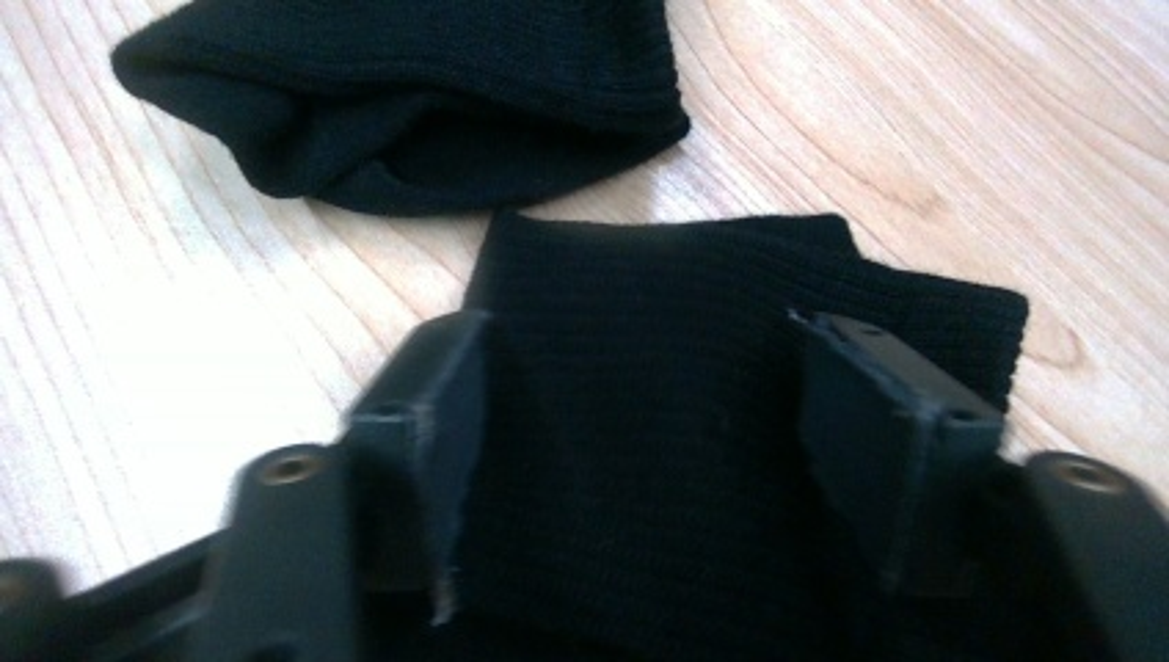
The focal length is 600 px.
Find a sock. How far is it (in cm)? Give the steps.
Location: (392, 106)
Opposite edges: (161, 107), (679, 107)
Span in pixels = 679 − 161 = 518 px
Physical span ≈ 9.2 cm
Distance = focal length × physical span / span in pixels = 600 × 9.2 / 518 = 10.7 cm
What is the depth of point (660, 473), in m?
0.091
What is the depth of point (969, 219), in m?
0.134
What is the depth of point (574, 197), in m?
0.129
